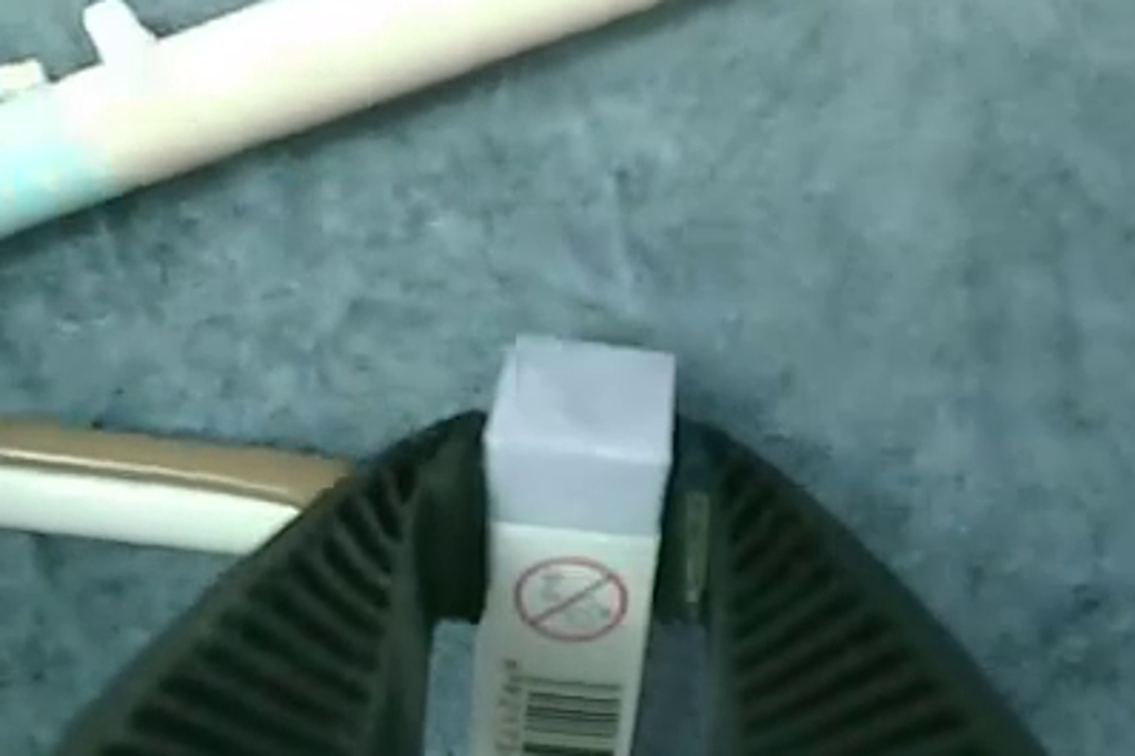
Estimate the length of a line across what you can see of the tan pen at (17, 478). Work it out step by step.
Real size ≈ 1.1 cm
Edges: (13, 526), (23, 424)
Apparent size = √((23 − 13)² + (526 − 424)²) = 102 px
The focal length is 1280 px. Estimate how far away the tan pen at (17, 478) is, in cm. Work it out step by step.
Distance = focal length × real size / apparent size = 1280 × 1.1 / 102 = 13.8 cm
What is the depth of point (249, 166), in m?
0.130
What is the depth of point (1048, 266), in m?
0.132
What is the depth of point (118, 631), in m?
0.157
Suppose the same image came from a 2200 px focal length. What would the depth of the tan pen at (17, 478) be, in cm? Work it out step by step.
Distance = focal length × real size / apparent size = 2200 × 1.1 / 102 = 23.7 cm
